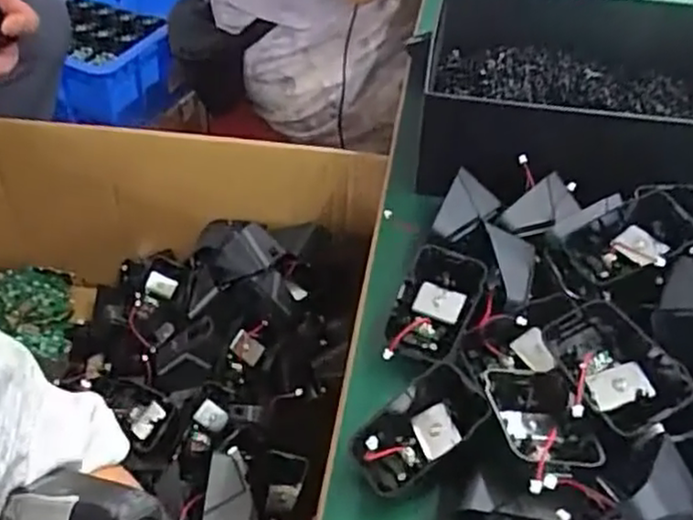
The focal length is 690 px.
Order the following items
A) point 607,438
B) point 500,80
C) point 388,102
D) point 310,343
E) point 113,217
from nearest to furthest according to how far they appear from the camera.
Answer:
point 607,438
point 500,80
point 310,343
point 113,217
point 388,102

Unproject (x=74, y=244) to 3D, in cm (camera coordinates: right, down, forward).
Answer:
(-31.4, -1.8, 80.0)

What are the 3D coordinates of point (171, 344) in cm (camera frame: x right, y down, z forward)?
(-15.9, 7.6, 62.7)

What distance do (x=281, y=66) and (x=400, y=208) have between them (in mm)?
474

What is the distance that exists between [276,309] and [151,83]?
598 millimetres

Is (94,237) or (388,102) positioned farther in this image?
(388,102)

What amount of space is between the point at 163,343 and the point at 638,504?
47.2 cm

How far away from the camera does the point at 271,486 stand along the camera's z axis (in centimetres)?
50.7

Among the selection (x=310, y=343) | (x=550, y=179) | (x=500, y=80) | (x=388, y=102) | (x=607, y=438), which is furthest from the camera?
(x=388, y=102)

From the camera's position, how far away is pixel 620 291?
396mm

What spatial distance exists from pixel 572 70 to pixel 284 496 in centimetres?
41.4

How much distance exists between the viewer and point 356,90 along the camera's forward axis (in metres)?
0.906

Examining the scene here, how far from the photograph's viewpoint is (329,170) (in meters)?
0.702

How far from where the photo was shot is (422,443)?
0.352 m

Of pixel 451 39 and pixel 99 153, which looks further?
pixel 99 153

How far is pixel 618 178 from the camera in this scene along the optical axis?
46.5 cm

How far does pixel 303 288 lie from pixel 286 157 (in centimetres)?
13.3

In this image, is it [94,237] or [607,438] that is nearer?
[607,438]

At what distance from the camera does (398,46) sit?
2.975 ft

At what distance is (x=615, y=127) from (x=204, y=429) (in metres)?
0.386

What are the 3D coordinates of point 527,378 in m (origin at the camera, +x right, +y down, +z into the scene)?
(0.095, 0.062, 0.363)

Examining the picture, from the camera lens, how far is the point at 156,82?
1.074m

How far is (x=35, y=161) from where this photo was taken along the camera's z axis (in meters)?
0.715
